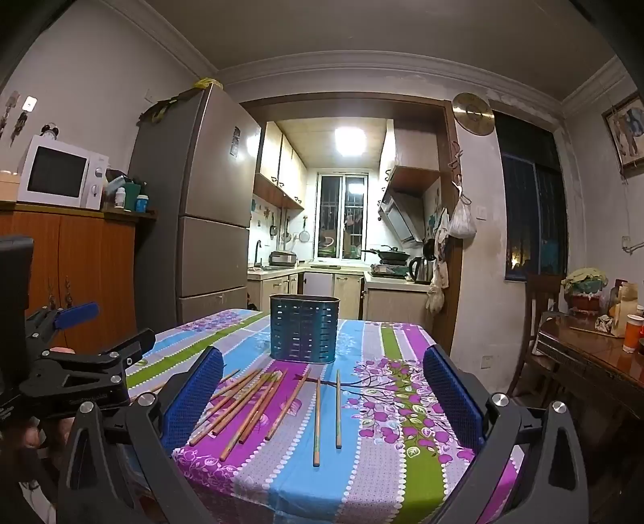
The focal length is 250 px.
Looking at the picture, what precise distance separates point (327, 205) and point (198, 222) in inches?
116.59

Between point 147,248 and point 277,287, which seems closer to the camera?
point 147,248

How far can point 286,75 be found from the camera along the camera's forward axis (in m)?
1.475

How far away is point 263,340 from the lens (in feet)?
2.075

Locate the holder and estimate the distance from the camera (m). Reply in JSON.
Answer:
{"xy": [304, 327], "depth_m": 0.518}

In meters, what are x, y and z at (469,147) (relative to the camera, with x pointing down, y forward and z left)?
(-0.865, 1.301, -1.014)

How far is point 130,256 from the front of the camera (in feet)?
2.860

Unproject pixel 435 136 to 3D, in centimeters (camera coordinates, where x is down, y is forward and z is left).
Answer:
(-109.0, 159.2, -91.3)

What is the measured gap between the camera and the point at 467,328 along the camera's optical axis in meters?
1.377

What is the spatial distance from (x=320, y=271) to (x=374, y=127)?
1.919m

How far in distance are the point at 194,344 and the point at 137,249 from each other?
0.827 metres

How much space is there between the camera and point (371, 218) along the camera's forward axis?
364.6 centimetres

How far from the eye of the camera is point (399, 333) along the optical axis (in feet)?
2.478

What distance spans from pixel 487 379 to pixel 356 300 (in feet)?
6.529

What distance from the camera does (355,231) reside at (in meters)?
3.756

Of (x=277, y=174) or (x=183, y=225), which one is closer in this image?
(x=183, y=225)

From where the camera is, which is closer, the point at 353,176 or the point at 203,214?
the point at 203,214

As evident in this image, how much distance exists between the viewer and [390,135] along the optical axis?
1.841m
